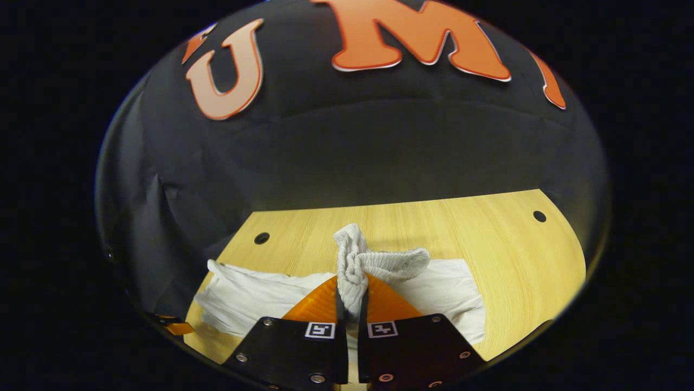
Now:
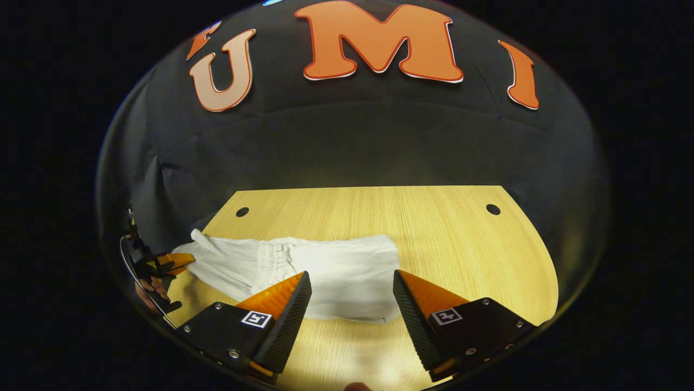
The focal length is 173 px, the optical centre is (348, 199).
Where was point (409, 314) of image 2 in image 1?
on the gripper
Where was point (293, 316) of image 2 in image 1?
on the gripper
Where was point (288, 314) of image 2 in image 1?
on the gripper
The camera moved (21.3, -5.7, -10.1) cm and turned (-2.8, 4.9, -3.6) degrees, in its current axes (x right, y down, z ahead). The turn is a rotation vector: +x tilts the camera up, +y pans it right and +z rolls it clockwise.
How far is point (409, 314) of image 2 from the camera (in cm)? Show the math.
Same point in image 1: it moves with the camera, so can't triangulate
Depth by eye ≈ 8.7 cm
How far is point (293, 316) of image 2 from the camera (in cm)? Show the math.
Same point in image 1: it moves with the camera, so can't triangulate
Depth by eye ≈ 8.4 cm
